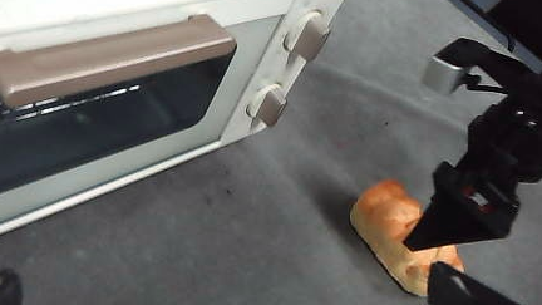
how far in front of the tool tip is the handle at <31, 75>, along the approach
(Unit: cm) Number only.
13.4

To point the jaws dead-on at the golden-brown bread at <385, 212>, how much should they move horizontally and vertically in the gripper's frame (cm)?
right by 13.9 and down by 16.0

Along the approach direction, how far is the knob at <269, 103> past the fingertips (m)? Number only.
0.344

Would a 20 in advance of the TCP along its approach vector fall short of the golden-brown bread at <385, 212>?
No.

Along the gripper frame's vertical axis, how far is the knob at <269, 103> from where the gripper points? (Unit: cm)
down by 6.0

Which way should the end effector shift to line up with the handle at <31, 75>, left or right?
left

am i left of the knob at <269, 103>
Yes.

